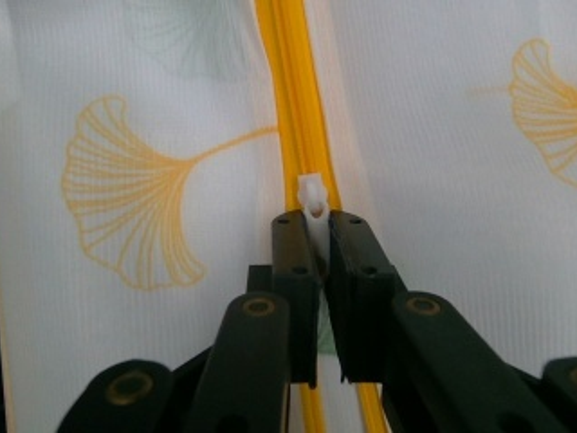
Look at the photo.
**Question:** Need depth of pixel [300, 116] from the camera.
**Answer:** Roughly 113 mm

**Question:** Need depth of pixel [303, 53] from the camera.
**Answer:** Roughly 113 mm

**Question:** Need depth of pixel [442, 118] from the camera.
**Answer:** Roughly 114 mm

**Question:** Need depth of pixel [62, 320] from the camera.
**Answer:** Roughly 105 mm

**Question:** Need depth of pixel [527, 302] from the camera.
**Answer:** Roughly 116 mm

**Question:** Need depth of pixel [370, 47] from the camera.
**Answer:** Roughly 115 mm

